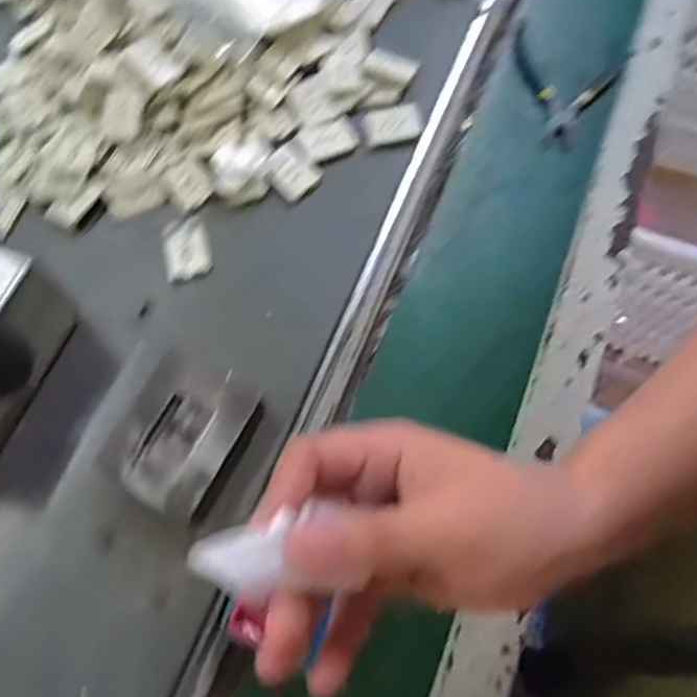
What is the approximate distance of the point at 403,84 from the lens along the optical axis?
464 mm

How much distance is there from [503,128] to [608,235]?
0.394ft

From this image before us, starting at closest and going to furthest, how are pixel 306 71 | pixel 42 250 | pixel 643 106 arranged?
1. pixel 42 250
2. pixel 306 71
3. pixel 643 106

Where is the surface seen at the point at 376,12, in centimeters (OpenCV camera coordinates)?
(2.2, -26.3, 48.3)

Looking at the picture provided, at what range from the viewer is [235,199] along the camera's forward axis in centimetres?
42.8

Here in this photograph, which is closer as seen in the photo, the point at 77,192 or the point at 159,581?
the point at 159,581

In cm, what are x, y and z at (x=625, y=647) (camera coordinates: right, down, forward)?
(14.9, 16.1, 37.4)

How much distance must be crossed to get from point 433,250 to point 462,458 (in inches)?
9.87

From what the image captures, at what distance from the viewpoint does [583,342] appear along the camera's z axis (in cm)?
44.9

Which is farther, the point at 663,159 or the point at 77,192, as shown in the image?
the point at 663,159

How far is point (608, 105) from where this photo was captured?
0.515 m

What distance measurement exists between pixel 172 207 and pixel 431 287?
0.643 feet

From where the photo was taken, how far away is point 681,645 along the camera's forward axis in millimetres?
354

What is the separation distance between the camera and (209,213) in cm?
43.3

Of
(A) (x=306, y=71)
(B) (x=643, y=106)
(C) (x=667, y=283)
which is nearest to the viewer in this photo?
(A) (x=306, y=71)

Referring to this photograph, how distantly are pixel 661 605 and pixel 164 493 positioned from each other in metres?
0.271

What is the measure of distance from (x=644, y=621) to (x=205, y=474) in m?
0.248

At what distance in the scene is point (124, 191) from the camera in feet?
1.419

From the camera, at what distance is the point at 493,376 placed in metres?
0.485

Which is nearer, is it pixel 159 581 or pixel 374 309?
pixel 159 581

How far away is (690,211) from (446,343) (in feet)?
2.448

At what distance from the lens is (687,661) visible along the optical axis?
352 mm

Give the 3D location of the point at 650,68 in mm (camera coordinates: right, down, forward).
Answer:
(249, -232, 532)
